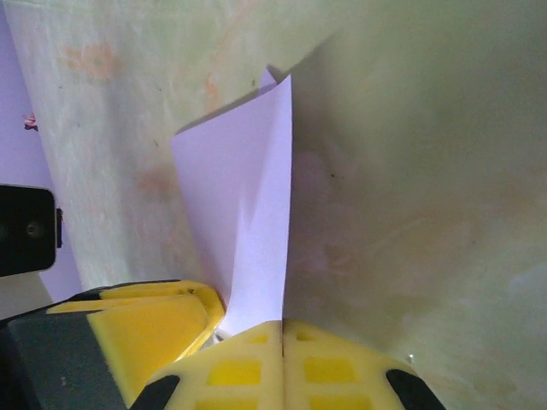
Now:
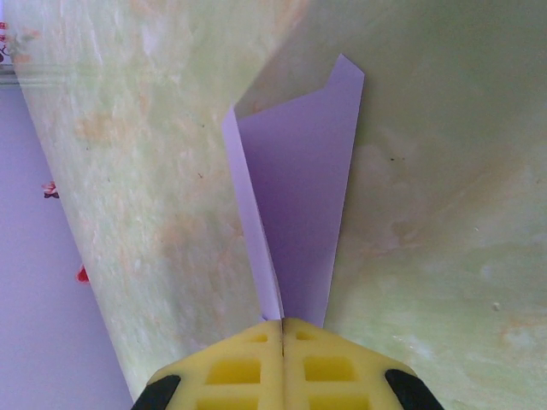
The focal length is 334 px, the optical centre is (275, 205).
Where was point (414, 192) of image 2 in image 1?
[349, 218]
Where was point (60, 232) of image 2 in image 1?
[38, 167]
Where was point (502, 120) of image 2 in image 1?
[450, 161]
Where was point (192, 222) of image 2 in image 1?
[147, 189]
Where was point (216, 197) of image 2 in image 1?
[169, 170]
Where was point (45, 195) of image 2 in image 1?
[26, 126]
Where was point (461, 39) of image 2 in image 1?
[422, 51]
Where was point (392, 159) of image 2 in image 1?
[332, 175]
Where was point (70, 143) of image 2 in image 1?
[46, 77]
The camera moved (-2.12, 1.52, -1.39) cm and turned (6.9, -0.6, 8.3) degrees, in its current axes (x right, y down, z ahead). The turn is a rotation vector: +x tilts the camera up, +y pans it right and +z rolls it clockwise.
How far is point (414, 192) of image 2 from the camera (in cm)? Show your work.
Match in image 1: (349, 218)
Lens distortion: small
With the camera's turn undone = (349, 218) rotated by (-6.9, 0.6, -8.3) degrees = (357, 247)
Parallax in x = 357 − 414 = -57 px
Pixels from centre = 357 − 275 = 82 px
Depth = (focal length × move right − pixels from centre × move ahead) / parallax = (334 × (-2.12) − 82 × (-1.39)) / (-57) = (-708.08 − (-113.98)) / (-57) = -594.1 / (-57) = 10.4 cm
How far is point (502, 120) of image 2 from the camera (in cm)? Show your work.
Match in image 1: (450, 161)
Lens distortion: small
With the camera's turn undone = (450, 161) rotated by (-6.9, 0.6, -8.3) degrees = (447, 176)
Parallax in y = 176 − 120 = 56 px
Pixels from centre = 176 − 205 = -29 px
Depth = (focal length × move down − pixels from centre × move ahead) / parallax = (334 × 1.52 − (-29) × (-1.39)) / 56 = (507.68 − 40.31) / 56 = 467.37 / 56 = 8.3 cm
